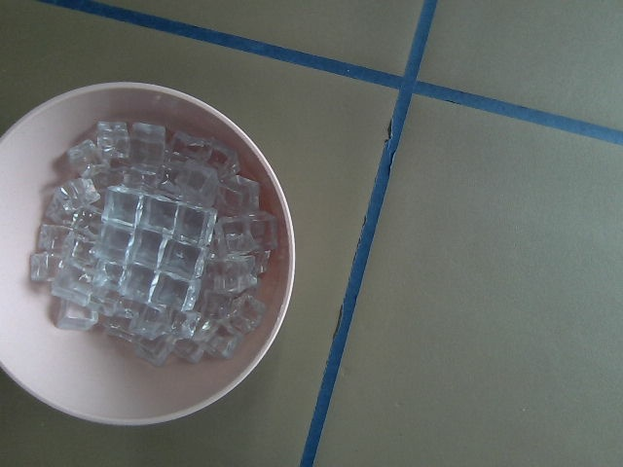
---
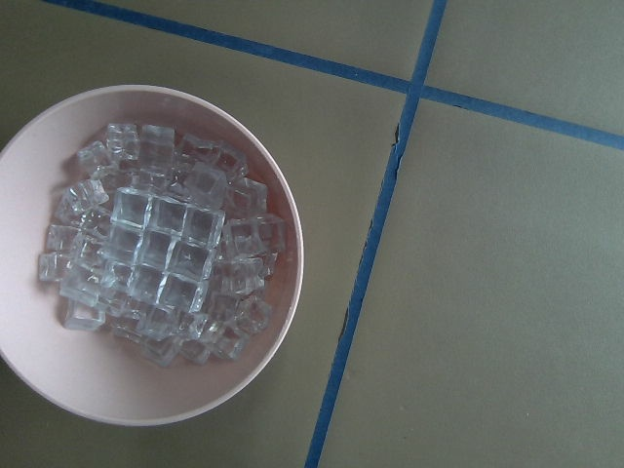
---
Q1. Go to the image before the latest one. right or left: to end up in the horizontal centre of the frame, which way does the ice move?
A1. Right

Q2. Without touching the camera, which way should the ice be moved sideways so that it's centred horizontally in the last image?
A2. Right

